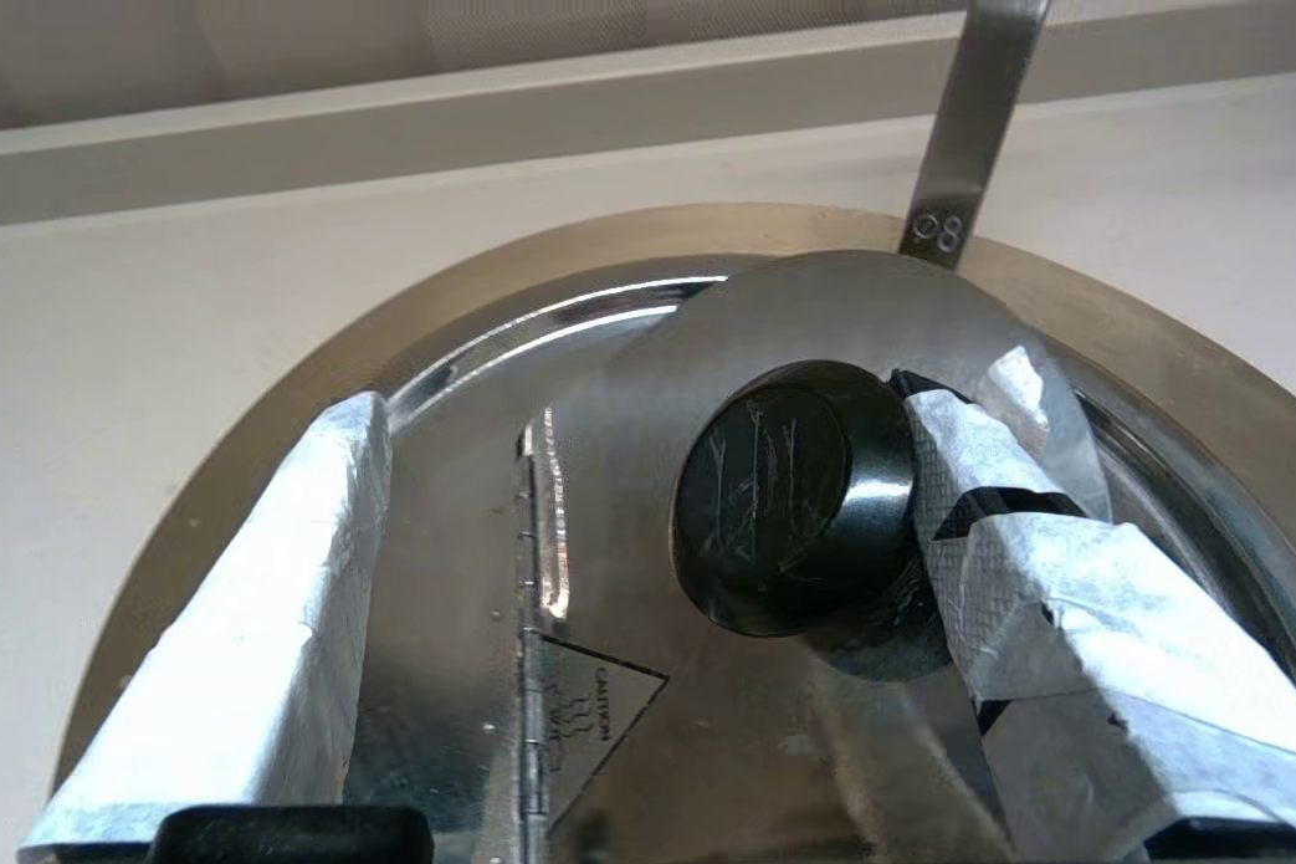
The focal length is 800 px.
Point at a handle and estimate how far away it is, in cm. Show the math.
Location: (952, 213)
Edges: (937, 116), (1003, 136)
Size in the image = √((1003 - 937)² + (136 - 116)²) = 69 px
True size ≈ 1.4 cm
Distance = focal length · true size / size in the image = 800 · 1.4 / 69 = 16.2 cm
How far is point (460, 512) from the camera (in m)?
0.199
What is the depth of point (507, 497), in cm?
19.9
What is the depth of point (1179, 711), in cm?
6.9
